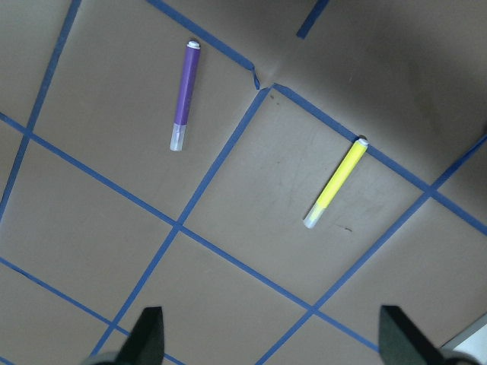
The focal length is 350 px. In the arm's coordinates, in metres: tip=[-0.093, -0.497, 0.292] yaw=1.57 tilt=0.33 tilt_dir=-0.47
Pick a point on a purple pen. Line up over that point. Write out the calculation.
Purple pen: at (192, 56)
Spot straight below the gripper: (291, 137)
Gap right in the picture: about -0.118 m
Gap up in the picture: about 0.095 m
Picture right, in the arm's axes = (cos(yaw), sin(yaw)) = (cos(1.57), sin(1.57)) = (0.001, 1.000)
Picture up, in the arm's axes = (-sin(yaw), cos(yaw)) = (-1.000, 0.001)
Move = gap right * picture right + gap up * picture up = -0.118 * (0.001, 1.000) + 0.095 * (-1.000, 0.001) = (-0.095, -0.118) m
Goal = tip + move = (-0.093, -0.497) + (-0.095, -0.118) = (-0.188, -0.615) m
Length of the move = sqrt((-0.095)^2 + (-0.118)^2) = 0.151 m
Already lined up (within 0.02 m)? 0.151 >= 0.02, so no
